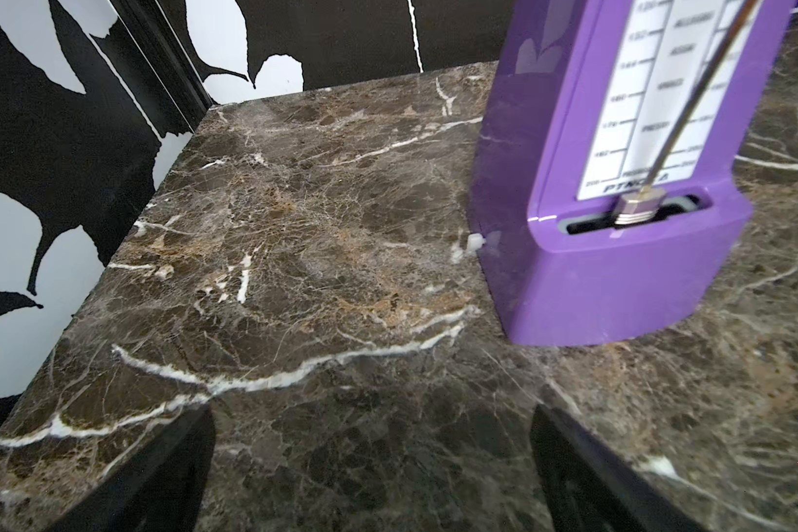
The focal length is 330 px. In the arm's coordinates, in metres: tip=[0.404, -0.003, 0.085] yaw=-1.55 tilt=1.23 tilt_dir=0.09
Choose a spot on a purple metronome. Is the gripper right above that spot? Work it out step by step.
Purple metronome: at (612, 211)
Spot straight below the gripper: (403, 471)
Error right in the picture: about 0.094 m
Error up in the picture: about 0.067 m
Picture right, in the arm's axes = (cos(yaw), sin(yaw)) = (cos(-1.55), sin(-1.55)) = (0.021, -1.000)
Picture up, in the arm's axes = (-sin(yaw), cos(yaw)) = (1.000, 0.021)
Move = error right * picture right + error up * picture up = 0.094 * (0.021, -1.000) + 0.067 * (1.000, 0.021) = (0.069, -0.093) m
Goal = tip + move = (0.404, -0.003) + (0.069, -0.093) = (0.473, -0.096) m
Distance to move = sqrt(0.069^2 + (-0.093)^2) = 0.116 m
Lined up (within 0.02 m)? 0.116 >= 0.02, so no
